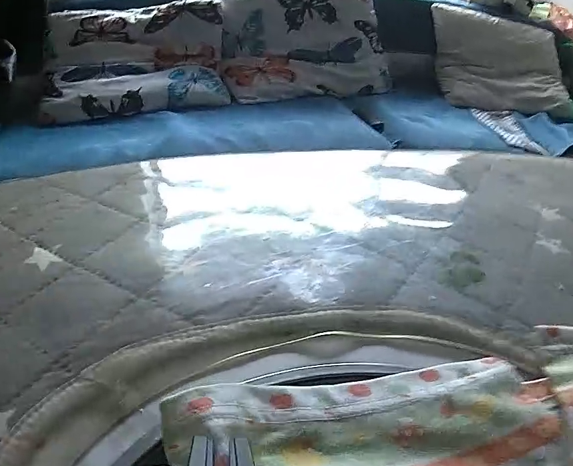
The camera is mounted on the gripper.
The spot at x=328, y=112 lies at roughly 150.4 centimetres from the camera.
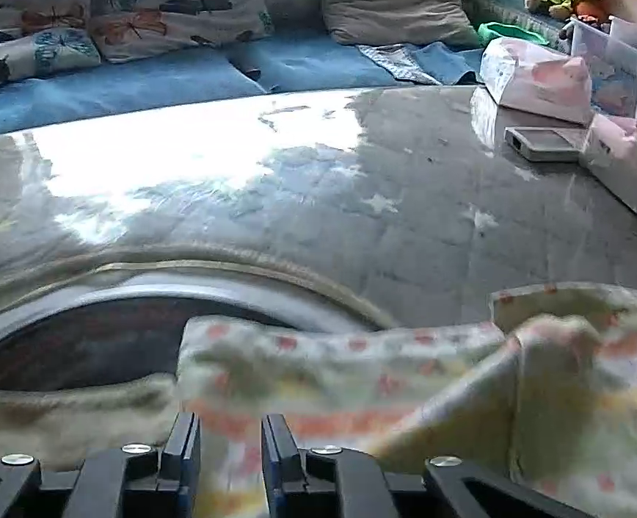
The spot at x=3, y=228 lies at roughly 30.7 centimetres from the camera.
